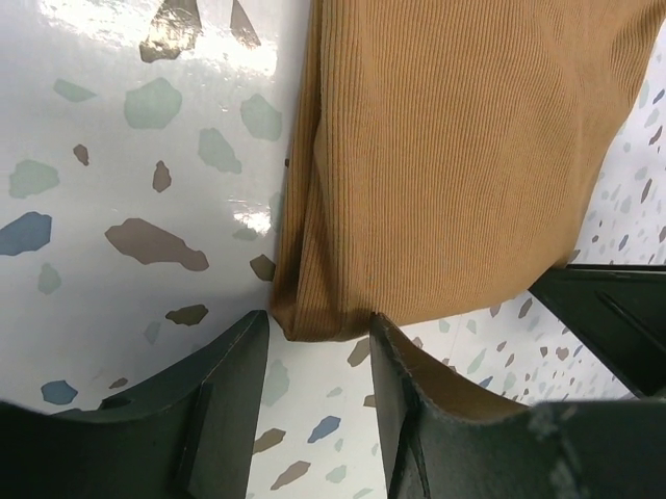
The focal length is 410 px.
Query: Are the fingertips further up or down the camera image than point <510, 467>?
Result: Up.
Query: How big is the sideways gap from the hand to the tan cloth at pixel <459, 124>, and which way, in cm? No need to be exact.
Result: Right: 5 cm.
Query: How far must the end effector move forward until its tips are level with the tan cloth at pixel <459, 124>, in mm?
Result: Approx. 55 mm.
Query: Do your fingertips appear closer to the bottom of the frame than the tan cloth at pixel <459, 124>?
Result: Yes.
